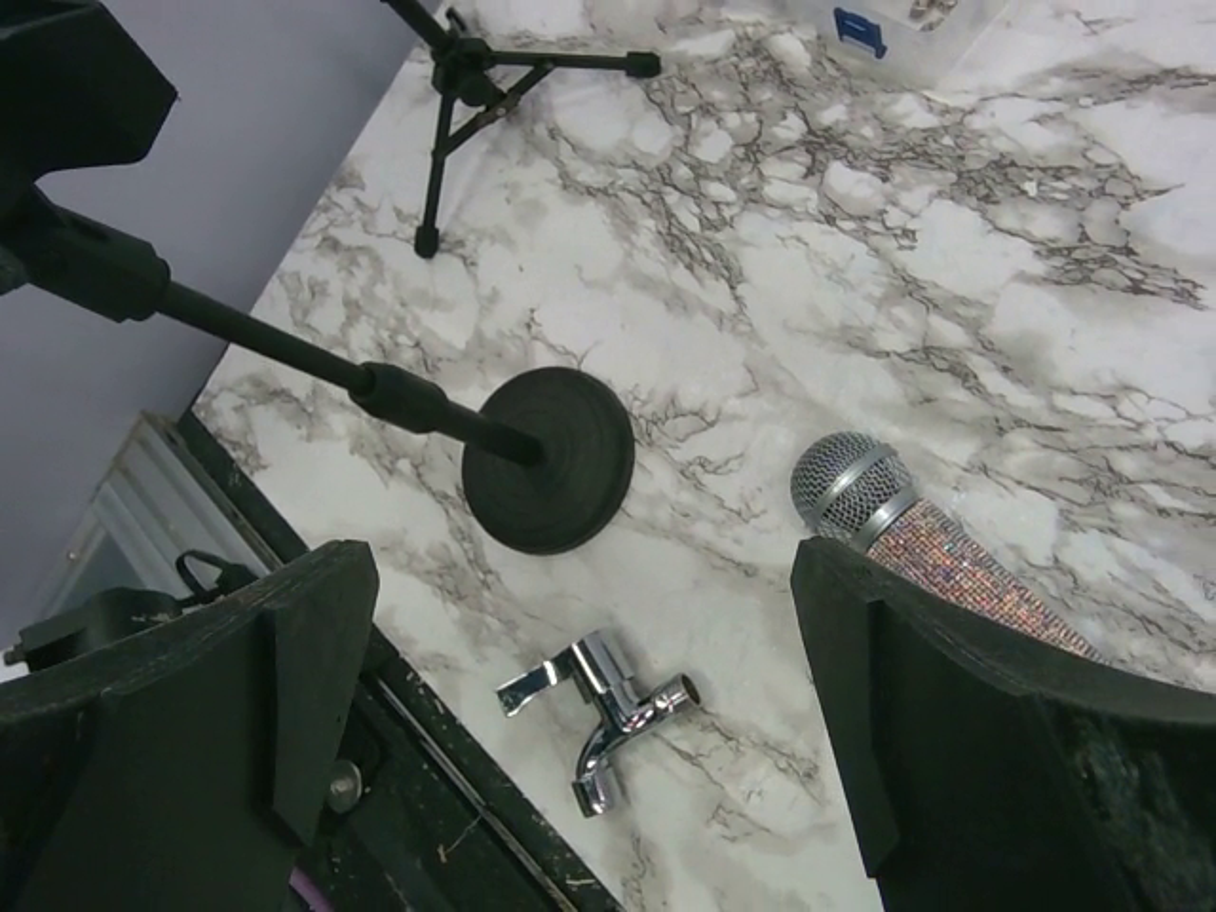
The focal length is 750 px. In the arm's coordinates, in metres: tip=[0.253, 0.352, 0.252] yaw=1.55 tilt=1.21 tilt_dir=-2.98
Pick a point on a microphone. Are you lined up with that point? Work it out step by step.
Microphone: at (855, 494)
Spot straight below the gripper: (820, 632)
Offset right in the image ≈ 0.030 m
Offset up in the image ≈ 0.052 m
Image right, in the arm's axes = (cos(yaw), sin(yaw)) = (cos(1.55), sin(1.55)) = (0.021, 1.000)
Image up, in the arm's axes = (-sin(yaw), cos(yaw)) = (-1.000, 0.021)
Move = offset right × image right + offset up × image up = 0.030 × (0.021, 1.000) + 0.052 × (-1.000, 0.021) = (-0.051, 0.031) m
New position = tip + move = (0.253, 0.352) + (-0.051, 0.031) = (0.202, 0.383) m
Distance to move = √((-0.051)² + 0.031²) = 0.060 m
Lined up (within 0.02 m)? 0.060 ≥ 0.02, so no
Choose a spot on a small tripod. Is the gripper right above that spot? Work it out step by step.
Small tripod: at (466, 61)
Spot straight below the gripper: (820, 632)
Offset right in the image ≈ -0.165 m
Offset up in the image ≈ 0.345 m
Image right, in the arm's axes = (cos(yaw), sin(yaw)) = (cos(1.55), sin(1.55)) = (0.021, 1.000)
Image up, in the arm's axes = (-sin(yaw), cos(yaw)) = (-1.000, 0.021)
Move = offset right × image right + offset up × image up = -0.165 × (0.021, 1.000) + 0.345 × (-1.000, 0.021) = (-0.348, -0.158) m
New position = tip + move = (0.253, 0.352) + (-0.348, -0.158) = (-0.095, 0.194) m
Distance to move = √((-0.348)² + (-0.158)²) = 0.382 m
Lined up (within 0.02 m)? 0.382 ≥ 0.02, so no
